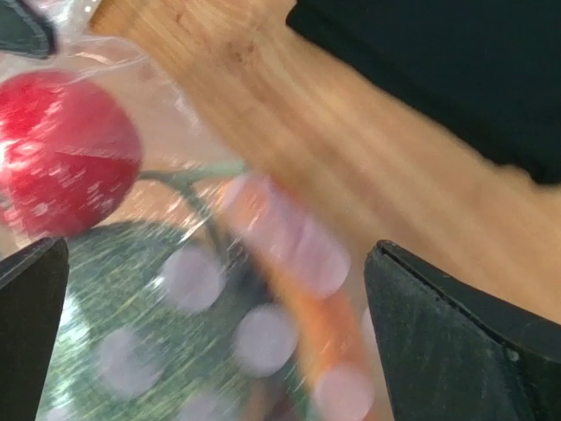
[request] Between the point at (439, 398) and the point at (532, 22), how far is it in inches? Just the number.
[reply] 11.7
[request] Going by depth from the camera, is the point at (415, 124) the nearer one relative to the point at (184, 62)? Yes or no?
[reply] yes
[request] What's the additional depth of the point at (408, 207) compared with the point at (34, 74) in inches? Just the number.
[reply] 5.0
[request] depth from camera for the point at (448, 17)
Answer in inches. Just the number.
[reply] 14.0
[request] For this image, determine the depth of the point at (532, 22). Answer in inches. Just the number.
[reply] 13.3
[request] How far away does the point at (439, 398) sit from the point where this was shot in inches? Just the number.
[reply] 4.2
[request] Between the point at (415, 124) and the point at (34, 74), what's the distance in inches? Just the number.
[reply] 9.2
